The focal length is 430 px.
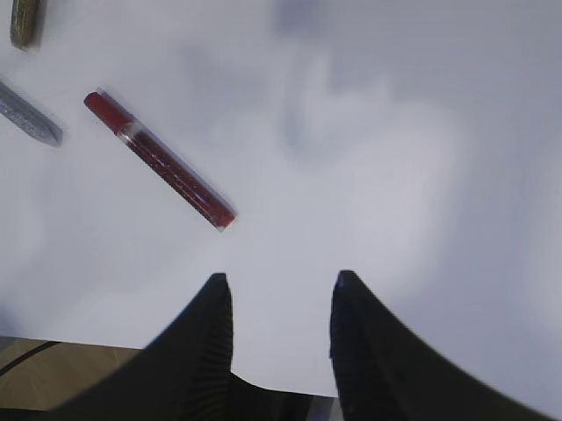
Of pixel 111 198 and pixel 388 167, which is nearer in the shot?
pixel 388 167

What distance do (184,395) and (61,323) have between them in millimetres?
369

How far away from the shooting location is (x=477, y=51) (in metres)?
0.226

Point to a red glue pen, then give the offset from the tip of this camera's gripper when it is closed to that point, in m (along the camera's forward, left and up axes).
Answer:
[162, 163], offset (0.171, 0.080, 0.046)

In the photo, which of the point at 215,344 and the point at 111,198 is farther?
the point at 111,198

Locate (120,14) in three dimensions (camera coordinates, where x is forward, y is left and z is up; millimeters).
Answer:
(284, 106, 118)

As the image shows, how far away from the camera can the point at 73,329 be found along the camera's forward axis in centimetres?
37.7

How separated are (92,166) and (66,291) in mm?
119

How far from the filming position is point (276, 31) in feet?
0.837

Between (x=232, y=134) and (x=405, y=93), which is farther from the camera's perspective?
(x=232, y=134)

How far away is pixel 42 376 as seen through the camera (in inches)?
63.20

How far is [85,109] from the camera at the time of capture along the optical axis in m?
0.313

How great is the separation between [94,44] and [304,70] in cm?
15.0

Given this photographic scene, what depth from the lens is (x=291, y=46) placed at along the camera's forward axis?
0.835 feet

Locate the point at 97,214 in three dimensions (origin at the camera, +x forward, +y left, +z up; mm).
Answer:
(335, 143, -16)

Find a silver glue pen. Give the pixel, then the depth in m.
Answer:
(27, 118), 0.320 m

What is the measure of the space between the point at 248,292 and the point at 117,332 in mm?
132

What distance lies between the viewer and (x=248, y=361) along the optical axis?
0.328 m

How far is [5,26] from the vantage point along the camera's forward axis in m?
0.316
